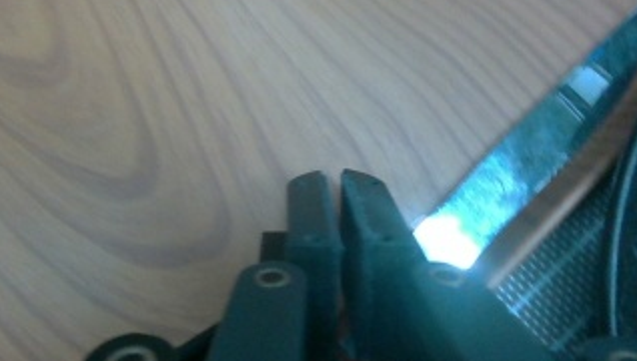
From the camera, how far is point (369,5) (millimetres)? Looks like 126 mm.
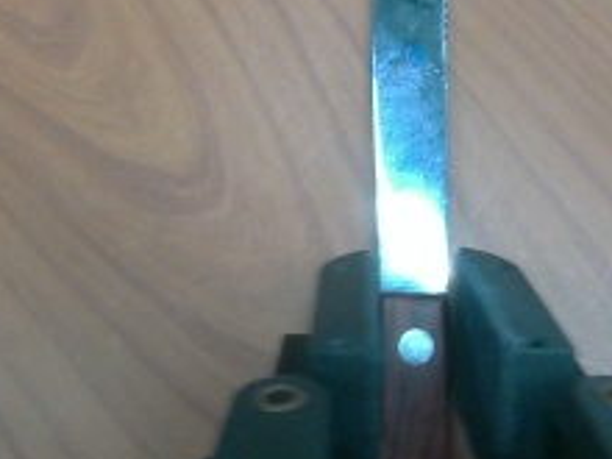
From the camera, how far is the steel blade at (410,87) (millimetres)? Looks like 104 mm.
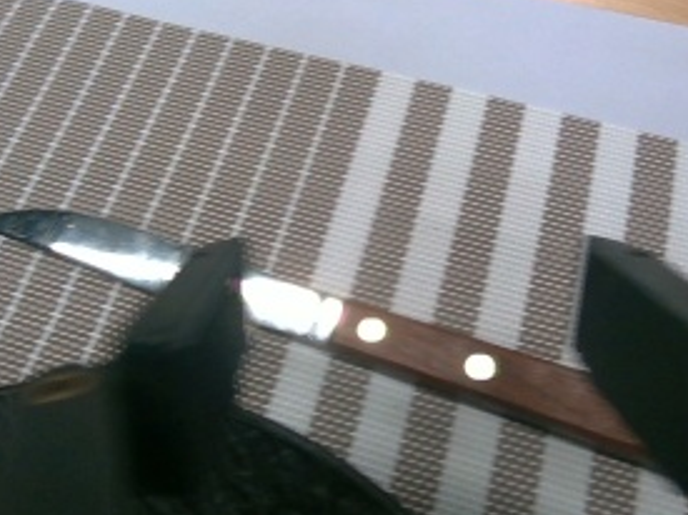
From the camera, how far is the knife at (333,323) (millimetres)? Looks like 141 mm.
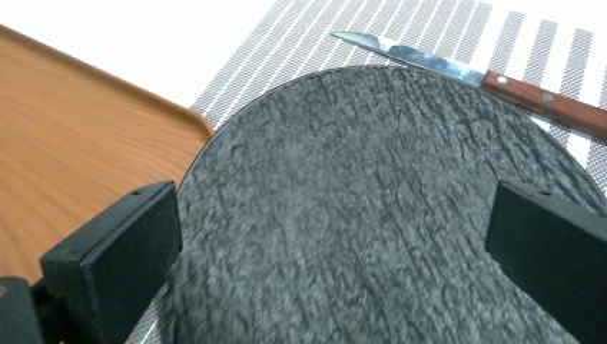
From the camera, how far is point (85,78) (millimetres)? Looks like 214 mm.
